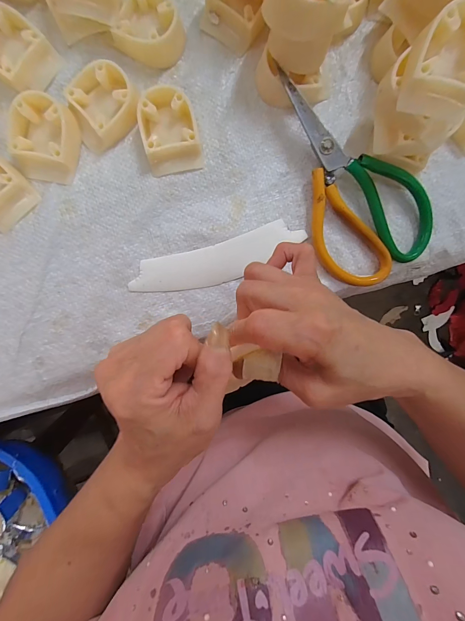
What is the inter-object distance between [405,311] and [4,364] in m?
1.08

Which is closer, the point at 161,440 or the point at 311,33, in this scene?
the point at 161,440

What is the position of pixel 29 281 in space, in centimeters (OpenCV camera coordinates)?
(-17.1, -2.5, 25.4)

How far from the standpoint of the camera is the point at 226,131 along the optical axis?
0.849 ft

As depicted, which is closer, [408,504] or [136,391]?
[136,391]

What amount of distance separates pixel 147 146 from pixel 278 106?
12.0cm

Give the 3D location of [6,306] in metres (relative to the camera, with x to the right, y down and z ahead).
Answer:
(-0.190, -0.003, 0.252)

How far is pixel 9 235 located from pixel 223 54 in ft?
0.78

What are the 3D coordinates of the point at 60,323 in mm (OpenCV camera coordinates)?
(-148, 11, 258)

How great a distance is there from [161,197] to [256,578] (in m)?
0.27

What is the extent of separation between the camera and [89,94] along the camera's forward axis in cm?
24.7

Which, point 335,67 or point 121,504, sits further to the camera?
point 335,67

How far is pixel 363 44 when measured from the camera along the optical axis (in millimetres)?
264

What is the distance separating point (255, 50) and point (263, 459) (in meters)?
0.34

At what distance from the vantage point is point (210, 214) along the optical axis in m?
0.26

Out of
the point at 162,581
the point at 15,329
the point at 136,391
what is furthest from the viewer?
the point at 15,329

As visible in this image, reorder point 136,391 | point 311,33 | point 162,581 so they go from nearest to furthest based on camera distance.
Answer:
point 136,391 → point 162,581 → point 311,33

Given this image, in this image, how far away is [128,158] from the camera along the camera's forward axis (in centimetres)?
25.8

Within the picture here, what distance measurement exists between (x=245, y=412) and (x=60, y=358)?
0.18 metres

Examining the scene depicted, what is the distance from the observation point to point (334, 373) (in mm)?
168

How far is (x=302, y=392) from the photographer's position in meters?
0.18

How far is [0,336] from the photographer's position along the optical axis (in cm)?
25.2

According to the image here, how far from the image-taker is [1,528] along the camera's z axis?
1.277ft
